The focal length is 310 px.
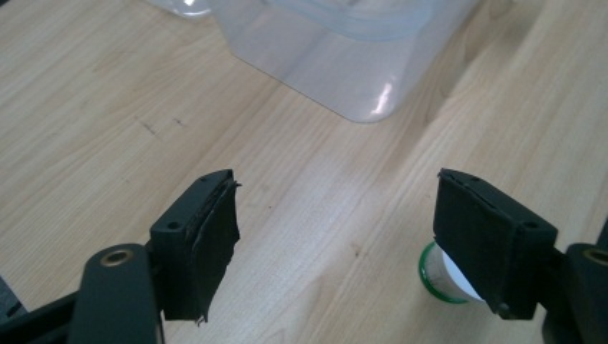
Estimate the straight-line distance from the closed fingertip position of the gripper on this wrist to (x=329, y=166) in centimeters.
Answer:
12.1

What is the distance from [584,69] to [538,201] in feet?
0.405

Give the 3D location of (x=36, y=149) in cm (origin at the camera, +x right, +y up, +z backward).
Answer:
(-23.5, 2.0, -27.0)

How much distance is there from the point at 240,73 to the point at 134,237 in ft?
0.528

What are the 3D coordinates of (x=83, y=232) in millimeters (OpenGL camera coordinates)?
(-167, -46, -234)

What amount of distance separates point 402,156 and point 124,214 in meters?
0.215

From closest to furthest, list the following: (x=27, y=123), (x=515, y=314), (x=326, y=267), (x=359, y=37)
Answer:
(x=515, y=314)
(x=359, y=37)
(x=326, y=267)
(x=27, y=123)

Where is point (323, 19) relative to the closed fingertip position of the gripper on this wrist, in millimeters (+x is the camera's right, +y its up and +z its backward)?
(1, 90, -54)

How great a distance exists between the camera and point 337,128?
0.247 meters

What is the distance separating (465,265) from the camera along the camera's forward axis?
87 mm

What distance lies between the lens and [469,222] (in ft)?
0.280

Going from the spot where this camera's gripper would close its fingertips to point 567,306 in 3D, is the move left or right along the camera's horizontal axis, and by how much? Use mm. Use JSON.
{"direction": "right", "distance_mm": 42}

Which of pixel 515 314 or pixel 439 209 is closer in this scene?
pixel 515 314

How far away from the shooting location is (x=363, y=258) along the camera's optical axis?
0.205 meters

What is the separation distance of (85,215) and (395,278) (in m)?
0.234

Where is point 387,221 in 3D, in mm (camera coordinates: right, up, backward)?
(57, -34, -213)

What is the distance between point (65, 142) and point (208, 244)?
271 millimetres

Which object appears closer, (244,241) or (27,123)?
(244,241)

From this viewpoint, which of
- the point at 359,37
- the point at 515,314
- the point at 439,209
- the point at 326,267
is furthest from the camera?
the point at 326,267

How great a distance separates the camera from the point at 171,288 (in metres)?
0.071

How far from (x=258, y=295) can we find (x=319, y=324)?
0.139ft

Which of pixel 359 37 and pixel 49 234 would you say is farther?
pixel 49 234

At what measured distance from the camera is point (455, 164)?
0.734 feet

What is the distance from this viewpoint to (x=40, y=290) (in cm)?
22.0

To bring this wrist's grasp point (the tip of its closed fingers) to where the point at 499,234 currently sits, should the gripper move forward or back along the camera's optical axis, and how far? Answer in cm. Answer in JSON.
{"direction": "back", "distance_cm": 4.0}

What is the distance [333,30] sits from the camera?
0.170 meters

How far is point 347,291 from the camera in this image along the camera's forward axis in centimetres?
19.8
